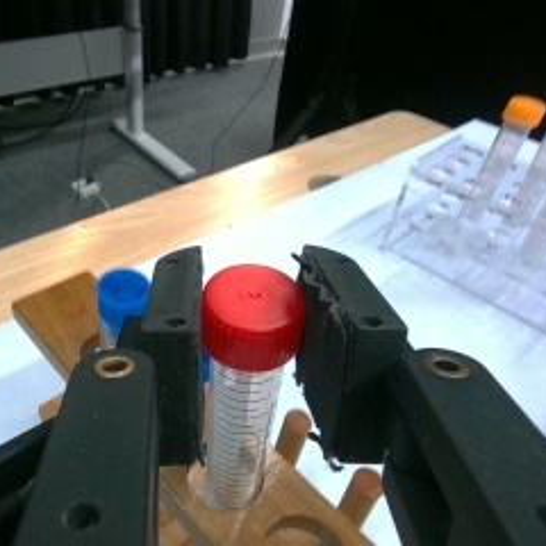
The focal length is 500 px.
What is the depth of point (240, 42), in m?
2.522
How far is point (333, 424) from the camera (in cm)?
7.8
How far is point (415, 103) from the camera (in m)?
1.279
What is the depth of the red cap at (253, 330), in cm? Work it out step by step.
Real size ~ 1.9 cm
Opposite edges: (253, 265), (253, 371)
Apparent size = 371 - 265 = 106 px
Depth = focal length * real size / apparent size = 500 * 1.9 / 106 = 9.0 cm
